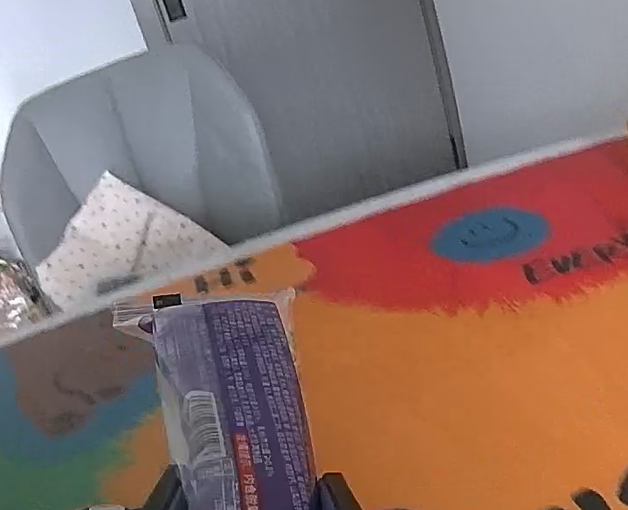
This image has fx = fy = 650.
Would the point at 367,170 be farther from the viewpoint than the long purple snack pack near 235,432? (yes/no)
Yes
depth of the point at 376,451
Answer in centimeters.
32.5 centimeters
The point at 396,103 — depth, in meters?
2.076 meters
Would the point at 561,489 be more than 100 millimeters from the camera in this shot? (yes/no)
Yes
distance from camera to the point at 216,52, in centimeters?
189.6 centimeters
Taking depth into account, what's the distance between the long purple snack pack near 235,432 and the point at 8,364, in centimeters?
45.7 centimeters
